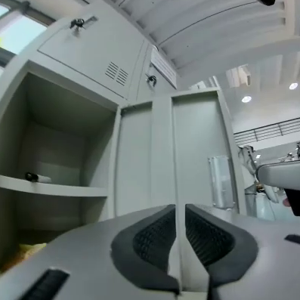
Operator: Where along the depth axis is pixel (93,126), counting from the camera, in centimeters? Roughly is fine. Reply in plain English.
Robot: The z-distance from the camera to pixel (93,126) is 44 centimeters.
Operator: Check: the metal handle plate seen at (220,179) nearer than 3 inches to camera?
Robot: No.
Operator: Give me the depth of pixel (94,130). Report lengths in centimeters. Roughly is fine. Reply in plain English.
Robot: The range from the camera to pixel (94,130) is 48 centimeters.
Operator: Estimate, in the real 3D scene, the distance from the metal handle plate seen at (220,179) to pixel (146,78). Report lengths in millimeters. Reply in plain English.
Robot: The straight-line distance between the metal handle plate seen at (220,179) and pixel (146,78) is 425 millimeters.
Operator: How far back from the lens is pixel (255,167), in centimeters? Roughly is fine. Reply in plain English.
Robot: Relative to the camera, pixel (255,167) sits at a depth of 94 centimeters.
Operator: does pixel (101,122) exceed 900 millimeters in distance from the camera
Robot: No.
